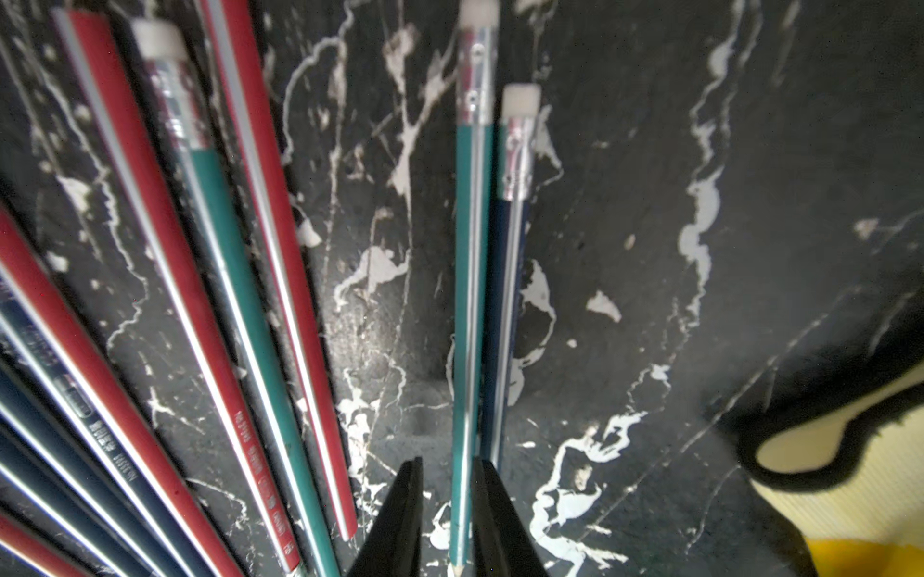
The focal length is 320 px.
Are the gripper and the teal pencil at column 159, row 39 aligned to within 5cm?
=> no
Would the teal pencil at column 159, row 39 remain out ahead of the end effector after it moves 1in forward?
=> no
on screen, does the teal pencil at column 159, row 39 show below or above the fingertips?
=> above
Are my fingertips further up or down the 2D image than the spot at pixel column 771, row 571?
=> up
